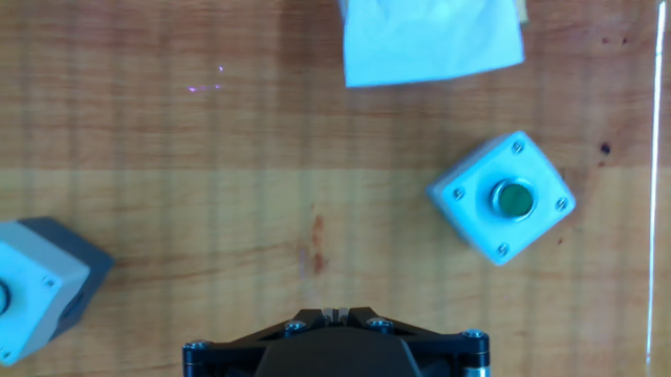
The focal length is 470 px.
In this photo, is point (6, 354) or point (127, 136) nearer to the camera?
point (6, 354)

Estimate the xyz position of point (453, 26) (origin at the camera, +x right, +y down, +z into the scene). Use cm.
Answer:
(8.4, -12.5, 35.1)

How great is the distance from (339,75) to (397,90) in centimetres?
5.2

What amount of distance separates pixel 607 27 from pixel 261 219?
340 millimetres

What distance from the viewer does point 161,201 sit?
0.41 meters

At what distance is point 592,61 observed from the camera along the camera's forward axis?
40.7 centimetres

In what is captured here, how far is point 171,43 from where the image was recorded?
405mm

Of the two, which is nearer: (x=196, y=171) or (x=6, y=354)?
(x=6, y=354)

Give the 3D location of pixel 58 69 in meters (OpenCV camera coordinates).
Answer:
(-0.240, -0.108, 0.406)

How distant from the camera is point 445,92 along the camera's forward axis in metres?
0.41

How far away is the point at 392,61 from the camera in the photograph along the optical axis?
345 mm

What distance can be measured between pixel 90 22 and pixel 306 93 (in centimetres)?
19.2

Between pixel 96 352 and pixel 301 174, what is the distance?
24.0 centimetres

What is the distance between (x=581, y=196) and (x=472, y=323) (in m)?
0.15

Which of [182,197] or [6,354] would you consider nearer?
[6,354]

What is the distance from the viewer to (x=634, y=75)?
408 millimetres

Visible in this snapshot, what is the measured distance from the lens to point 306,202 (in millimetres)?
414

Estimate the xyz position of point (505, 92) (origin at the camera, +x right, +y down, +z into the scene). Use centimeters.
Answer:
(14.3, -8.9, 40.9)

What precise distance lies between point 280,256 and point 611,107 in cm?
31.5

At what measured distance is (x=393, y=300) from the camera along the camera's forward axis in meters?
0.42

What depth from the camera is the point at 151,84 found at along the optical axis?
1.336 ft
